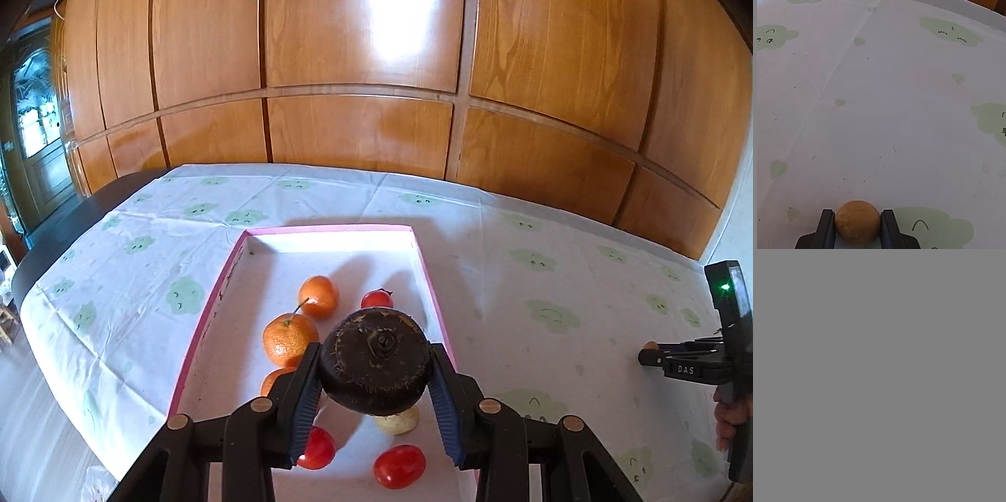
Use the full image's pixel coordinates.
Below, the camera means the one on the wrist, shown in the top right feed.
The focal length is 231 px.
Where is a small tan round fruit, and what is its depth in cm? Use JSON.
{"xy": [857, 222], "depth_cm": 10.9}
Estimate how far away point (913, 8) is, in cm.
22.0
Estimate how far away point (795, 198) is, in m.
0.128
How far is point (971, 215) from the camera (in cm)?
12.5
